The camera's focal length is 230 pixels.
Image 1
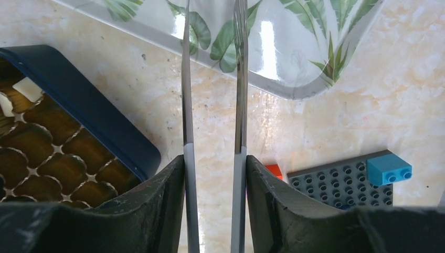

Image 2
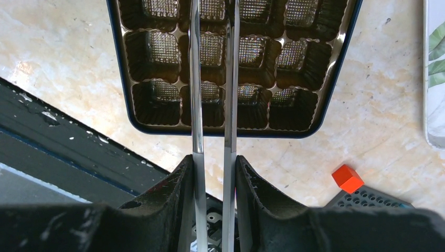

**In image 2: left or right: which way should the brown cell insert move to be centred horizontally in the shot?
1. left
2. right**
1

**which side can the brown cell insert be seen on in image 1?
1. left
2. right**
1

